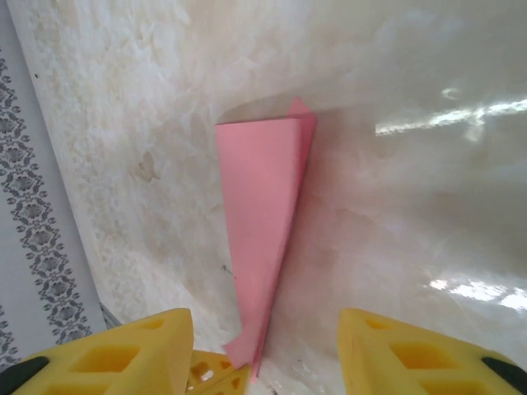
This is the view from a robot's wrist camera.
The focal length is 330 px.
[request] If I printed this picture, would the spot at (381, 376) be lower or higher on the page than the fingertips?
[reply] lower
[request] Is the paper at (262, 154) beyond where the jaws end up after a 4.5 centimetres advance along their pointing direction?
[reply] yes
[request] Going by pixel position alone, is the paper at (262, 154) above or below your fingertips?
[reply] above
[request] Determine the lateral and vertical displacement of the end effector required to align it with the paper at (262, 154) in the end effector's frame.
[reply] left 0.1 centimetres, up 2.4 centimetres
